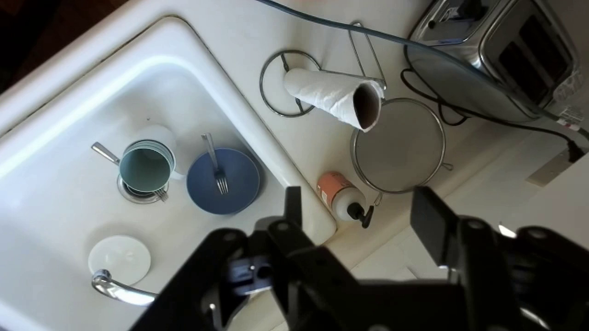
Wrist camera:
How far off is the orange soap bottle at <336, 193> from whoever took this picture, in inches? 25.8 in
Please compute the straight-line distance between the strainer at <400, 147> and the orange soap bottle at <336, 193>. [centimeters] 20.3 cm
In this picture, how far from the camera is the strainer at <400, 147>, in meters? 0.748 m
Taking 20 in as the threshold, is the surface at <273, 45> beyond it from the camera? Yes
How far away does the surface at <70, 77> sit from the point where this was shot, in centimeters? 54.0 cm
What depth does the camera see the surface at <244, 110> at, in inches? 24.9 in
